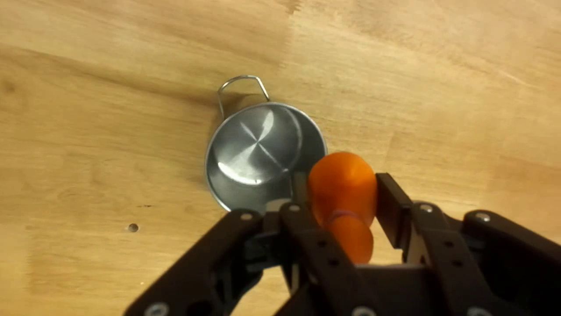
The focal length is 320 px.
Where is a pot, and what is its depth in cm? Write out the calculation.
Pixel: (258, 151)
Opposite edges: (215, 197), (286, 104)
Size in pixels = √((286 − 215)² + (197 − 104)²) = 117 px
True size ≈ 9.9 cm
Depth = focal length × true size / size in pixels = 320 × 9.9 / 117 = 27.1 cm
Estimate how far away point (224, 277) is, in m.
0.10
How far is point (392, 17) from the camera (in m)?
0.29
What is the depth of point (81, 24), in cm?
24.4
